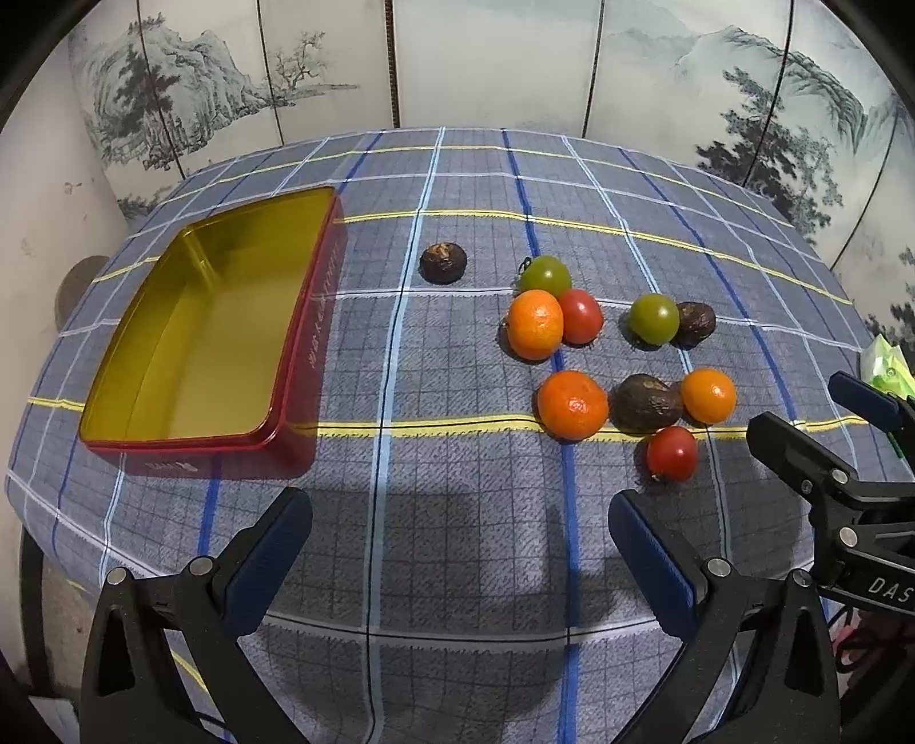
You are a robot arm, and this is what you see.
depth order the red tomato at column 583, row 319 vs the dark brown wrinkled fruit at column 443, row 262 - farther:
the dark brown wrinkled fruit
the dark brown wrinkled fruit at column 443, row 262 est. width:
3.5 cm
